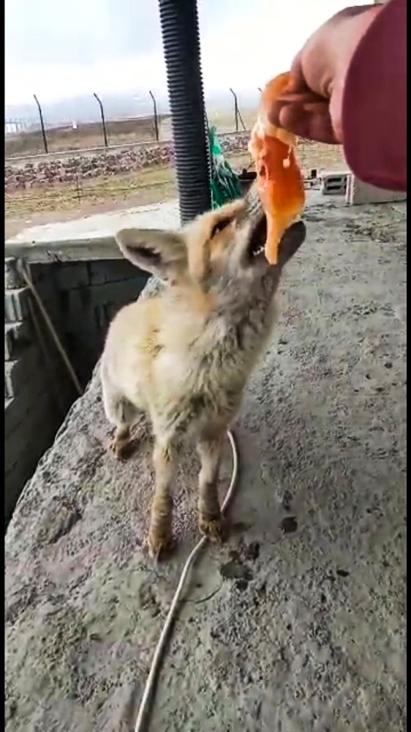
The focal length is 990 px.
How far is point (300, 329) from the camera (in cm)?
138.0
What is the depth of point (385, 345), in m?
1.331
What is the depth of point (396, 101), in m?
0.859
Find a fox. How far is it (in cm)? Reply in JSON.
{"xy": [191, 345], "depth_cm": 108.6}
